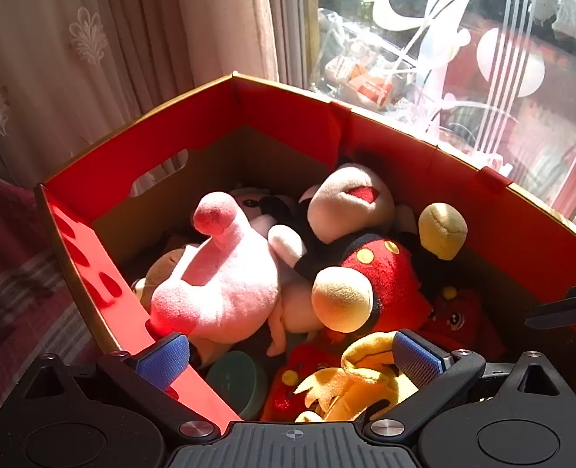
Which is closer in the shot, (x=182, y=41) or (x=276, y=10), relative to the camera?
(x=182, y=41)

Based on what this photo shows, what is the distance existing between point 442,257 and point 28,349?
0.554m

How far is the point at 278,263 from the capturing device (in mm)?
256

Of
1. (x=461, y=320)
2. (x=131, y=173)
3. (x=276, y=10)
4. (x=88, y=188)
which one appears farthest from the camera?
(x=276, y=10)

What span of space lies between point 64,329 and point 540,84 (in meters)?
0.818

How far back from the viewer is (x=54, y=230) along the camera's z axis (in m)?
0.192

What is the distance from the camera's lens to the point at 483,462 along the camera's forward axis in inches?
1.47

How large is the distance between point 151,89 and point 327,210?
48.1 centimetres

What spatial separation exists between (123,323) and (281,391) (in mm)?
130

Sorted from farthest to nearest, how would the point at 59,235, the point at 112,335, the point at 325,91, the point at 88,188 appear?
the point at 325,91 → the point at 88,188 → the point at 59,235 → the point at 112,335

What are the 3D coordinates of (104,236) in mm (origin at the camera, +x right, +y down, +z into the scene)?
(-196, 0, 310)

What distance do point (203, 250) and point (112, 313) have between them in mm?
99

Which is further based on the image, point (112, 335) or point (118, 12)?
point (118, 12)

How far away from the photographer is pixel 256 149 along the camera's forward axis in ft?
1.294

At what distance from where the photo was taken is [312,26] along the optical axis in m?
0.665

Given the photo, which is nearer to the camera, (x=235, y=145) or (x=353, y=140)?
(x=353, y=140)

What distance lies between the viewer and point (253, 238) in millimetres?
249

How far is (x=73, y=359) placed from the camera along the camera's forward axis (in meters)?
0.354

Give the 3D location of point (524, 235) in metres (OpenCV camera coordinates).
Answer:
(0.179, -0.002, 0.199)

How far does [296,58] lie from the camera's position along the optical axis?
69.9 cm

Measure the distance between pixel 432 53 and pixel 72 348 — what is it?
743mm

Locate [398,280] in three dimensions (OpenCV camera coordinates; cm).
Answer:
(7.3, 3.0, 20.6)

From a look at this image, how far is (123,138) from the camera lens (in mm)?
282
